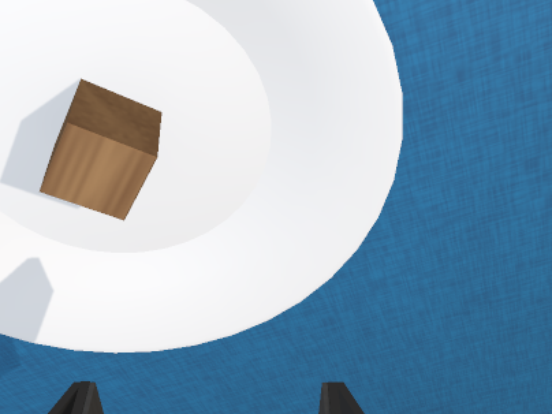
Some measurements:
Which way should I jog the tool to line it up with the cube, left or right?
Left
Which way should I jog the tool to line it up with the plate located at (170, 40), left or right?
Left
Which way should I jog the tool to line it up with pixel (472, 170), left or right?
Right
